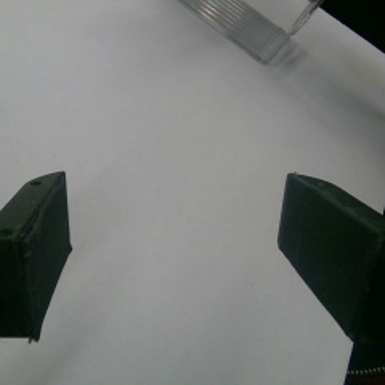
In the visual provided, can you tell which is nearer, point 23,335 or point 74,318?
point 23,335

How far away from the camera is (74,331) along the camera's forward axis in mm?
150

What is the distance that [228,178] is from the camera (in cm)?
24.9

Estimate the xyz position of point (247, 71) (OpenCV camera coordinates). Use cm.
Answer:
(5.0, -11.3, 33.7)

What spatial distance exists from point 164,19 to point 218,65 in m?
0.067

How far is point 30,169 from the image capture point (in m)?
0.181

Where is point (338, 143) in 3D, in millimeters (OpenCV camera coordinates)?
(130, -45, 340)

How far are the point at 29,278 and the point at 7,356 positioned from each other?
0.296ft

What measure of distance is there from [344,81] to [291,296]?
29.1 cm

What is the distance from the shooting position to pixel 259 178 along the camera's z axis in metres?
0.264

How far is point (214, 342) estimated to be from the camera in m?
0.180

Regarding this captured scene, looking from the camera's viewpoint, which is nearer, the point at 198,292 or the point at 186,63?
the point at 198,292

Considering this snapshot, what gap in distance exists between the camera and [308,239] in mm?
100

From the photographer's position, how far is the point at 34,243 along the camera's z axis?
7.2cm

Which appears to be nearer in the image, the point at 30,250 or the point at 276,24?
the point at 30,250

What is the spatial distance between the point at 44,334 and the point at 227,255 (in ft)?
0.367

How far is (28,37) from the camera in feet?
0.762

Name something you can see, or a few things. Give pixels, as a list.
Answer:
- clear tray (249, 28)
